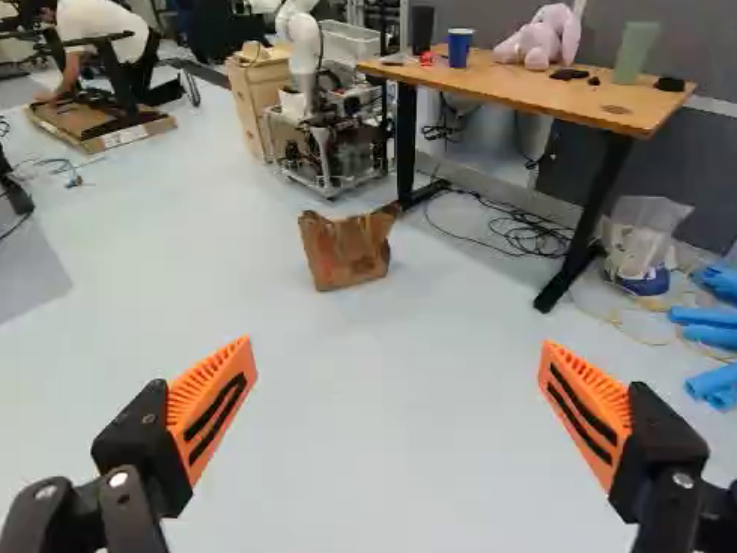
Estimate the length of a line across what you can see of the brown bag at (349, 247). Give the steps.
True size ≈ 31.7 cm
Edges: (305, 251), (388, 244)
Size in the image = √((388 - 305)² + (251 - 244)²) = 83 px
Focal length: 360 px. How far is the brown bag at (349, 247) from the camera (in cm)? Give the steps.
Depth = focal length · true size / size in the image = 360 · 31.7 / 83 = 137.5 cm
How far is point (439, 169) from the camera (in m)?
2.09
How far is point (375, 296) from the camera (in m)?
1.39
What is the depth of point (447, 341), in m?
1.22
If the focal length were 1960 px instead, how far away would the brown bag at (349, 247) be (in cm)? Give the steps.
Depth = focal length · true size / size in the image = 1960 · 31.7 / 83 = 748.6 cm
